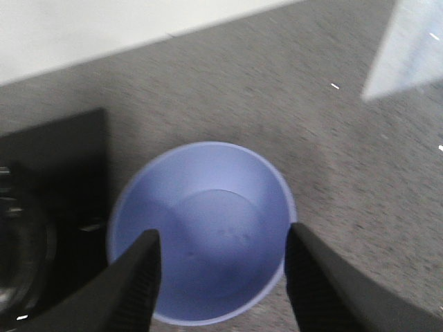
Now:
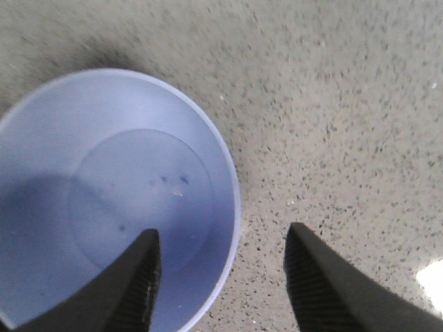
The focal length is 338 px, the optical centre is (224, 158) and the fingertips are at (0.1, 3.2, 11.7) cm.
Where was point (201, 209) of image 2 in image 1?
[252, 259]
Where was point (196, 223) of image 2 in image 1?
[247, 265]
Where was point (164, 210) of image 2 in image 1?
[224, 252]
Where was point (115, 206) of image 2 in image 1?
[191, 237]
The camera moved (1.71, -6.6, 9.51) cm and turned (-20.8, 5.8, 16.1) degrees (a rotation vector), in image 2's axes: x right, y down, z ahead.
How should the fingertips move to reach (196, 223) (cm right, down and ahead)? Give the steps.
Same point in image 1: (247, 265)
Lens distortion: small
Without the rotation = (247, 265) rotated by (20.8, -5.8, -16.1) degrees = (223, 135)
Parallax in y = 135 - 223 = -88 px
Pixels from centre = 135 - 158 = -23 px
Depth = (focal length * move down - pixels from centre * move ahead) / parallax = (338 * (-6.6) - (-23) * 9.51) / (-88) = (-2230.8 - (-218.73)) / (-88) = -2012.07 / (-88) = 22.9 cm
Right of the camera = (x - centre x) * depth / focal length = (196 - 224) * 22.9 / 338 = -1.9 cm
Down from the camera = (y - centre y) * depth / focal length = (223 - 158) * 22.9 / 338 = 4.4 cm
From the fingertips = (right, down, depth) - fingertips = (-1.9, 4.4, 22.9) - (0.1, 3.2, 11.7) = (-2.0, 1.2, 11.2) cm
Between the fingers? no
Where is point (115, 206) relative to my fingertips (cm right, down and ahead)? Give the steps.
Same point in image 1: (191, 237)
Lens distortion: small
Without the rotation = (191, 237) rotated by (20.8, -5.8, -16.1) degrees = (163, 125)
Parallax in y = 125 - 206 = -81 px
Pixels from centre = 125 - 158 = -33 px
Depth = (focal length * move down - pixels from centre * move ahead) / parallax = (338 * (-6.6) - (-33) * 9.51) / (-81) = (-2230.8 - (-313.83)) / (-81) = -1916.97 / (-81) = 23.7 cm
Right of the camera = (x - centre x) * depth / focal length = (115 - 224) * 23.7 / 338 = -7.6 cm
Down from the camera = (y - centre y) * depth / focal length = (206 - 158) * 23.7 / 338 = 3.4 cm
From the fingertips = (right, down, depth) - fingertips = (-7.6, 3.4, 23.7) - (0.1, 3.2, 11.7) = (-7.7, 0.2, 12.0) cm
Between the fingers? no
